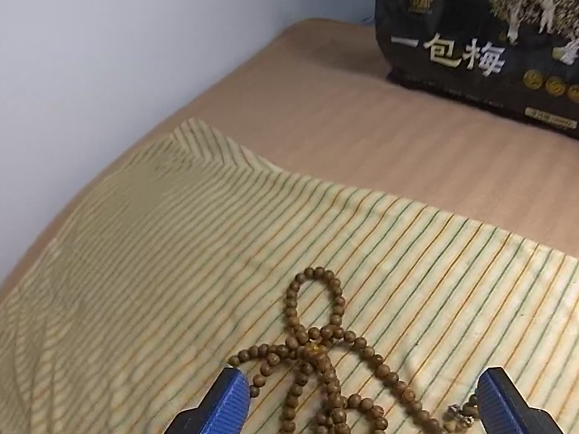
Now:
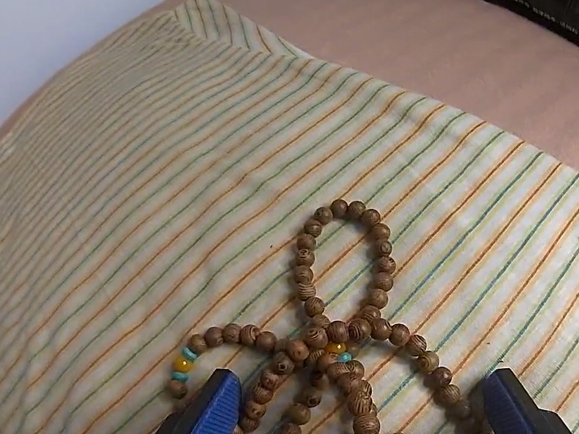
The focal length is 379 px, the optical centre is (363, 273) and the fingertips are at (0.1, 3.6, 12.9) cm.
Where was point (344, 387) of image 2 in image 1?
[321, 370]
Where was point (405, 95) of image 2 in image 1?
[345, 190]
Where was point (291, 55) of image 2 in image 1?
[267, 170]
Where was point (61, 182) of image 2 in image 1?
[116, 274]
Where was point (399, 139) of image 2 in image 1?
[343, 221]
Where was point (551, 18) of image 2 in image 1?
[458, 93]
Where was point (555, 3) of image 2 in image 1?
[458, 81]
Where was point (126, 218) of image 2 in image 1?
[174, 295]
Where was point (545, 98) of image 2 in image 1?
[449, 164]
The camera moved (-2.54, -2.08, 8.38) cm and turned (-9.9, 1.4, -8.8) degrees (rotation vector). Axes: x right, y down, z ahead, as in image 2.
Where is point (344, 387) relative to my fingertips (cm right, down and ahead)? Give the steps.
Same point in image 1: (321, 370)
Lens distortion: small
Corrected for the turn = (321, 370) rotated by (9.9, -1.4, 8.8) degrees = (304, 295)
Shift in y = 295 - 387 = -92 px
Pixels from centre = 295 - 273 = 22 px
Depth = (focal length * move down - pixels from centre * move ahead) / shift = (379 * (-2.08) - 22 * 8.38) / (-92) = (-788.32 - 184.36) / (-92) = -972.68 / (-92) = 10.6 cm
Right of the camera = (x - centre x) * depth / focal length = (344 - 363) * 10.6 / 379 = -0.5 cm
Down from the camera = (y - centre y) * depth / focal length = (387 - 273) * 10.6 / 379 = 3.2 cm
From the fingertips = (right, down, depth) - fingertips = (-0.5, 3.2, 10.6) - (0.1, 3.6, 12.9) = (-0.6, -0.4, -2.3) cm
Is that point where the fingertips would close? yes
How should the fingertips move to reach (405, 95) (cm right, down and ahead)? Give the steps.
Same point in image 1: (345, 190)
Lens distortion: too large to triangulate
Depth ≈ 16.2 cm
Right of the camera ≈ 2.0 cm
Down from the camera ≈ -8.3 cm
From the fingertips = (right, down, depth) - fingertips = (2.0, -8.3, 16.2) - (0.1, 3.6, 12.9) = (1.9, -11.9, 3.3) cm
Is that point where the fingertips would close? no
